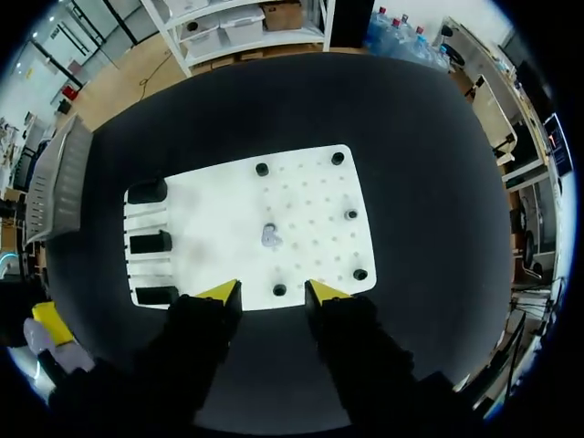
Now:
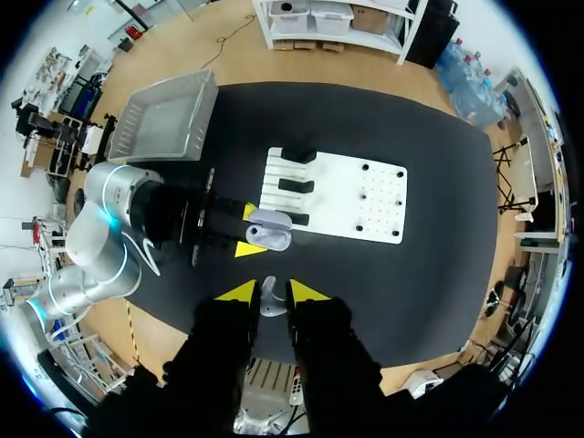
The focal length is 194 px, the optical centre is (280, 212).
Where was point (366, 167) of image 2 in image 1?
[264, 168]
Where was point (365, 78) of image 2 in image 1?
hidden
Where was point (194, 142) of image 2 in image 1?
[63, 208]
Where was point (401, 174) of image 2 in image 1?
[339, 158]
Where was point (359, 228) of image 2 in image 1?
[281, 290]
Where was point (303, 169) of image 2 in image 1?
[164, 209]
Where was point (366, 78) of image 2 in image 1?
hidden
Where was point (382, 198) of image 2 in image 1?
[314, 216]
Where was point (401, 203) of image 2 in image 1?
[357, 211]
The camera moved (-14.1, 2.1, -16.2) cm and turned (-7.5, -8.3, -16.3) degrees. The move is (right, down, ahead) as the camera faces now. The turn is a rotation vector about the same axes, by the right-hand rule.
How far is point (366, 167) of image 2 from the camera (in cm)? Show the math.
Match in image 1: (264, 168)
Lens distortion: too large to triangulate
Depth by eye ≈ 34.2 cm
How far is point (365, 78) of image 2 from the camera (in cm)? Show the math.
Match in image 1: hidden, so can't triangulate
Depth by eye ≈ 110.0 cm
